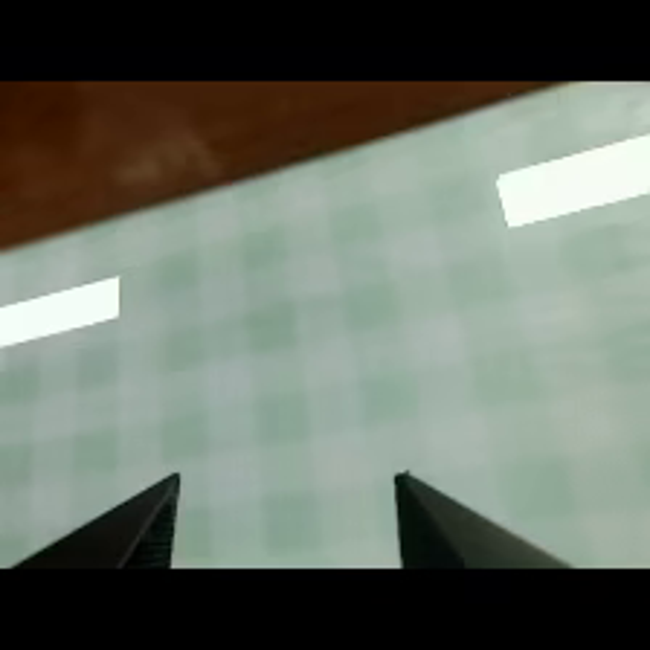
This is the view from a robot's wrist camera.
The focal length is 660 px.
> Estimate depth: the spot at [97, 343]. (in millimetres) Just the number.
576
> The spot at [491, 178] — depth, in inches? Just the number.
20.0
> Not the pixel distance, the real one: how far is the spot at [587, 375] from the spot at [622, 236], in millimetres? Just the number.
104
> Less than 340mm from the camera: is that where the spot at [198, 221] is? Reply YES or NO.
NO
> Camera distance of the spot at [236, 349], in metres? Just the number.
0.531
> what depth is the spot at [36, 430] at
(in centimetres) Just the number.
55.6
